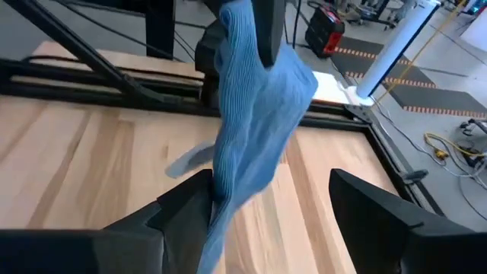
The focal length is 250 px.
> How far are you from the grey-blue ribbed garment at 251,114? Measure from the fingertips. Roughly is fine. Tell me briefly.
Roughly 3 cm.
